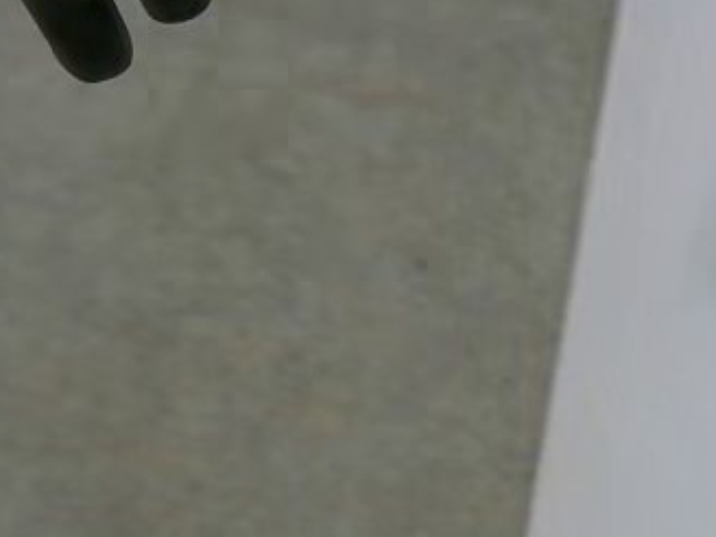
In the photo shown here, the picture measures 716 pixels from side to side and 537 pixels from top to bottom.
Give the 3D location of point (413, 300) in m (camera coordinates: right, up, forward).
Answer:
(0.036, -0.020, 0.547)

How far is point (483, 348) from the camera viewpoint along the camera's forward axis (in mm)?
553

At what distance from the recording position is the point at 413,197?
1.775ft

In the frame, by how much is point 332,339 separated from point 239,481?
108 mm

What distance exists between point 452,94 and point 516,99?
0.04m

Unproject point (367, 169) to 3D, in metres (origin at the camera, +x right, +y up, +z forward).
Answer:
(0.007, 0.062, 0.538)

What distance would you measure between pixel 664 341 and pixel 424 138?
21.4 centimetres

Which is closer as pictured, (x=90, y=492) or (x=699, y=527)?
(x=699, y=527)

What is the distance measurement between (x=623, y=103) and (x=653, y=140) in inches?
2.59

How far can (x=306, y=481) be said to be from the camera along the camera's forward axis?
55.3 centimetres

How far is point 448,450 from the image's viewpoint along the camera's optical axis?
0.56 metres

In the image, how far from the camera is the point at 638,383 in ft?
1.36

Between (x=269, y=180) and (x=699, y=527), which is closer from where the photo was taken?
(x=699, y=527)

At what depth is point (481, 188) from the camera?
0.54 metres

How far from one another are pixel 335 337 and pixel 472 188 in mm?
128

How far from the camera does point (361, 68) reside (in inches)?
20.94

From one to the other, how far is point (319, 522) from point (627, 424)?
22.6cm

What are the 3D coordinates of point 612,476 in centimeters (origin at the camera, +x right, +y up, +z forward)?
(13.1, -10.8, 43.2)

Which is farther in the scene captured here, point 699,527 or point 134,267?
point 134,267

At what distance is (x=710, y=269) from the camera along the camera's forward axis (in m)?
0.35

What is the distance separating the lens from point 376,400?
0.55 meters
